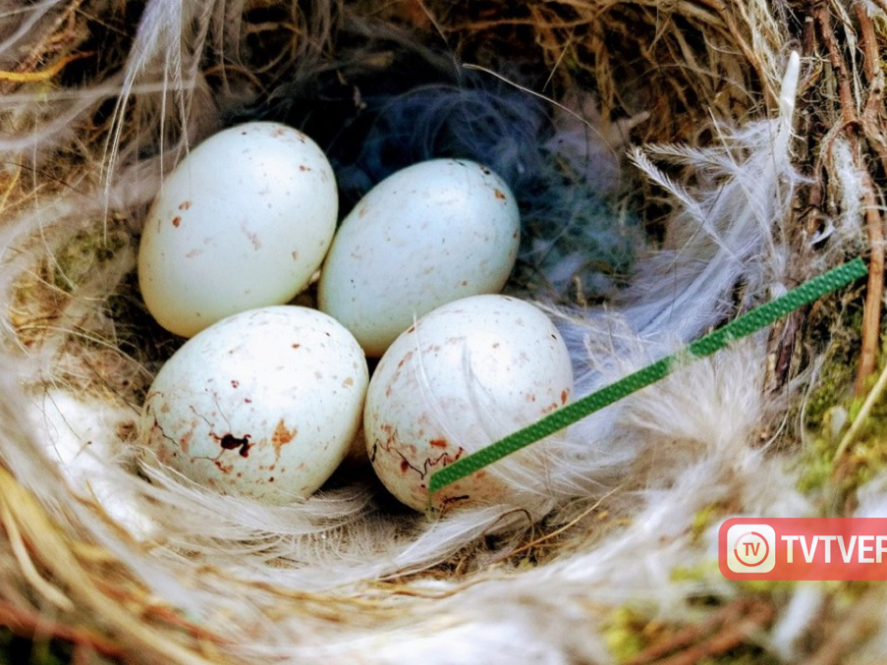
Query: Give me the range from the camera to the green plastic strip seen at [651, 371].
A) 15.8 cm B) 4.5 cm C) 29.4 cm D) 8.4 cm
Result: D) 8.4 cm
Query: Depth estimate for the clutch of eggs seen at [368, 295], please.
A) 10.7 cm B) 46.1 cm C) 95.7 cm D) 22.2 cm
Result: A) 10.7 cm
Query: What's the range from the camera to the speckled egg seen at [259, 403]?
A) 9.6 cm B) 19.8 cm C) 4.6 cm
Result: A) 9.6 cm
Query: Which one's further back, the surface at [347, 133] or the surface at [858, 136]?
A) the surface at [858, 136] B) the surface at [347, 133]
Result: B) the surface at [347, 133]
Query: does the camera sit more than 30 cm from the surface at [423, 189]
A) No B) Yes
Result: A) No
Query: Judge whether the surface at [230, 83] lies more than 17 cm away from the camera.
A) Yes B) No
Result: B) No
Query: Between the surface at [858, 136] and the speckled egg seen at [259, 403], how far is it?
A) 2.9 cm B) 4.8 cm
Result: B) 4.8 cm
